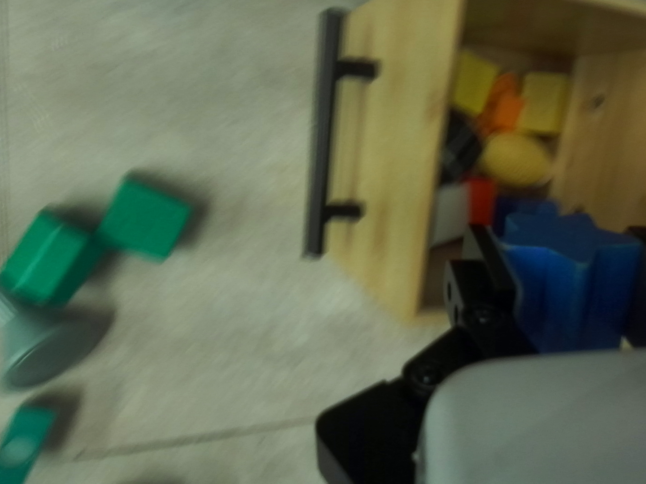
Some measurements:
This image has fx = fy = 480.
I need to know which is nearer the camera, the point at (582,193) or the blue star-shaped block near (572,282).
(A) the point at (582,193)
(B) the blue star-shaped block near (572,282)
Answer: B
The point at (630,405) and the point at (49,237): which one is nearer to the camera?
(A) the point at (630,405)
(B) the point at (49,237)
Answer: A
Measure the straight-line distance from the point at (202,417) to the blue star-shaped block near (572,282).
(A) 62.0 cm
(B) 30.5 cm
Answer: B
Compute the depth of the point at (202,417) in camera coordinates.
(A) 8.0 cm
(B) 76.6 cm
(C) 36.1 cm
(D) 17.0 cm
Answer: C
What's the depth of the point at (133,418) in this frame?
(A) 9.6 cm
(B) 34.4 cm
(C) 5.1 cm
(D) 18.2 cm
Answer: B
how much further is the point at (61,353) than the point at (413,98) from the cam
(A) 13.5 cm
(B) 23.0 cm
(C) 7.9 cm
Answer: C
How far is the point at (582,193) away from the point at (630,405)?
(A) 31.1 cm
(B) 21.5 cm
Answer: A
